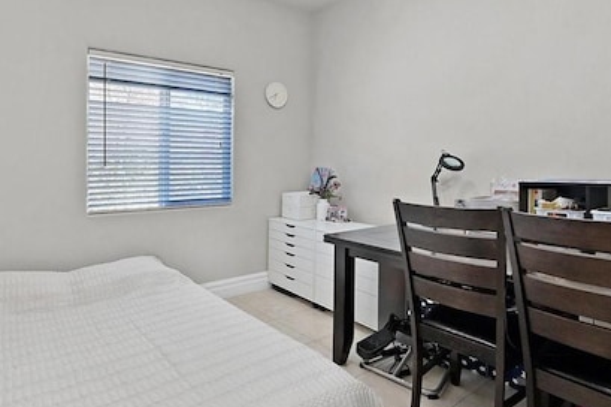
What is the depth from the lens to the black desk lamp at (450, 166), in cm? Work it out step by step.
Edge pixels: (463, 160), (433, 204)
True size parallel to the image plane ≈ 35.3 cm
Size in the image = sqrt((463 - 433)^2 + (204 - 160)^2) = 53 px
Focal length ≈ 400 px
Depth = focal length * true size / size in the image = 400 * 35.3 / 53 = 266.4 cm
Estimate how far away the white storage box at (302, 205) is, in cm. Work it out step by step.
Edge pixels: (280, 205), (317, 205)
True size parallel to the image plane ≈ 32.0 cm
Size in the image = 317 - 280 = 37 px
Depth = focal length * true size / size in the image = 400 * 32.0 / 37 = 345.9 cm
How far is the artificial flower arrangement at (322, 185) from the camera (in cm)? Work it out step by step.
Edge pixels: (308, 185), (341, 185)
True size parallel to the image plane ≈ 29.6 cm
Size in the image = 341 - 308 = 33 px
Depth = focal length * true size / size in the image = 400 * 29.6 / 33 = 358.8 cm
